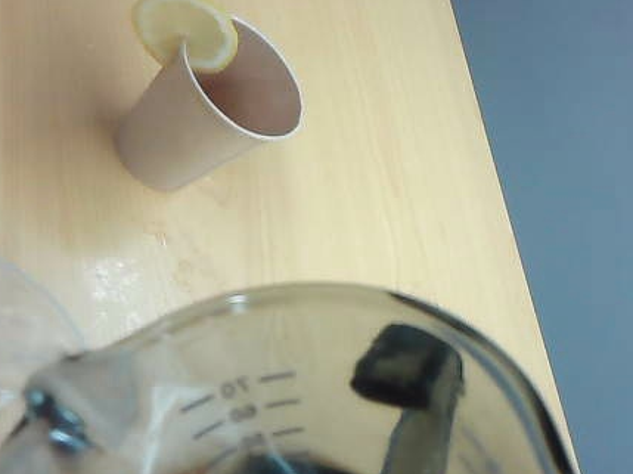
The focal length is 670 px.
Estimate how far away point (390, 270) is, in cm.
54.3
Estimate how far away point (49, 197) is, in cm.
35.2
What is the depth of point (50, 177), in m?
0.356
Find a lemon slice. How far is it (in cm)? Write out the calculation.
Location: (170, 14)
Opposite edges: (133, 18), (236, 38)
Apparent span = √((236 - 133)² + (38 - 18)²) = 105 px
Actual span ≈ 4.9 cm
Distance = focal length · actual span / apparent span = 670 · 4.9 / 105 = 31.3 cm
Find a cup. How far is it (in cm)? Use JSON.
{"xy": [191, 123], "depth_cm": 34.5}
